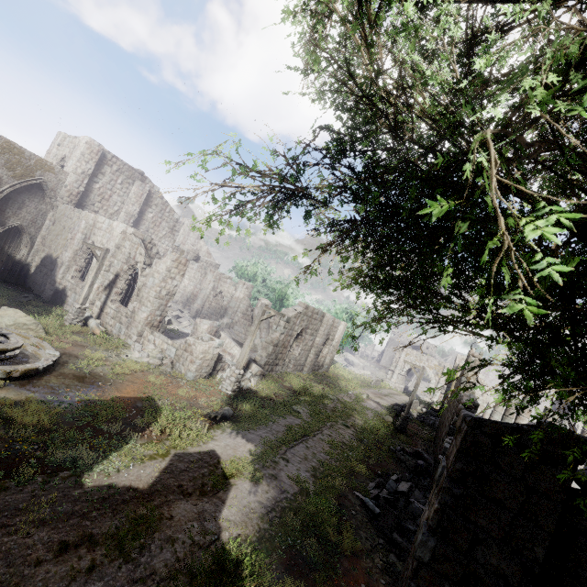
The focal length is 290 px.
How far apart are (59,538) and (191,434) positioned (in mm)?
4487

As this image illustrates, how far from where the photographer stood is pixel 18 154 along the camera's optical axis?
2102 cm

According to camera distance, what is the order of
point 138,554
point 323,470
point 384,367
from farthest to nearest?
1. point 384,367
2. point 323,470
3. point 138,554

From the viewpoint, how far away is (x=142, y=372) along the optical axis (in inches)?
508

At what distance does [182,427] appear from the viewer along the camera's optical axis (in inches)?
391

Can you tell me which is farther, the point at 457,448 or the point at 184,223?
the point at 184,223

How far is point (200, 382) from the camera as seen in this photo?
14406 millimetres

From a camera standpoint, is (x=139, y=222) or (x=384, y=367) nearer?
(x=139, y=222)

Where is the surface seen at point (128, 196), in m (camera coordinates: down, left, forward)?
(-9.45, 16.07, 28.66)

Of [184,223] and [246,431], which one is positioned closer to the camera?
[246,431]

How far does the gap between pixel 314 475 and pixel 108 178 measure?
96.7ft

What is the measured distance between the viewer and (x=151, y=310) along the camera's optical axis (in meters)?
16.7

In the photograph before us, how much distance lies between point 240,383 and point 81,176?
2266 cm

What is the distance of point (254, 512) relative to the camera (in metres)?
7.26

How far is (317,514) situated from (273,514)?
1339 millimetres

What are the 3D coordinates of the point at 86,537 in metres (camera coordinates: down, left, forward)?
(4.32, 3.67, 5.21)

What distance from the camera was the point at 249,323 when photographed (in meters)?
30.9

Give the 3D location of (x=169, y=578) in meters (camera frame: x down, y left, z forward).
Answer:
(4.88, 2.13, 5.03)

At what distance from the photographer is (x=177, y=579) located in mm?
5066

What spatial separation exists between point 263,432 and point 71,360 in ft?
26.6

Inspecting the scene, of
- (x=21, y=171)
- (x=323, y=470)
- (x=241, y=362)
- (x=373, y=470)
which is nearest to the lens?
(x=323, y=470)

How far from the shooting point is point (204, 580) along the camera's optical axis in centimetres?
529

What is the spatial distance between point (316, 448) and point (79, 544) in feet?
29.2
